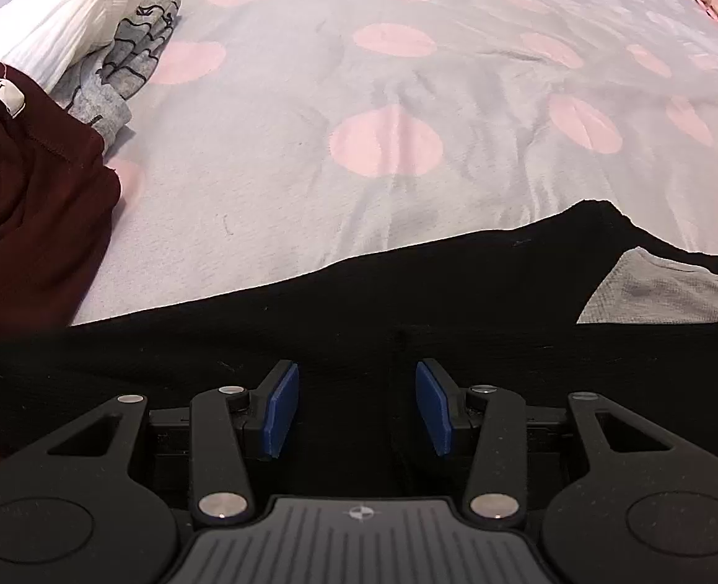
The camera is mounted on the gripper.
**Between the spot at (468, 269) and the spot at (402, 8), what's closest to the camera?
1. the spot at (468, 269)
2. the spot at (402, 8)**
1

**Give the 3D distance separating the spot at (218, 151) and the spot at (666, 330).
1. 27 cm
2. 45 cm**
1

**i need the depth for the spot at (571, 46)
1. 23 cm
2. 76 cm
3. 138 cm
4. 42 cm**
4

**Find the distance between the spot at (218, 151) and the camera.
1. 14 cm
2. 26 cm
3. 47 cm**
2

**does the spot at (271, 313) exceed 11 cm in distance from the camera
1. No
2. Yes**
2

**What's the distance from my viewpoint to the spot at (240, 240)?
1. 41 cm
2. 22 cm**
2

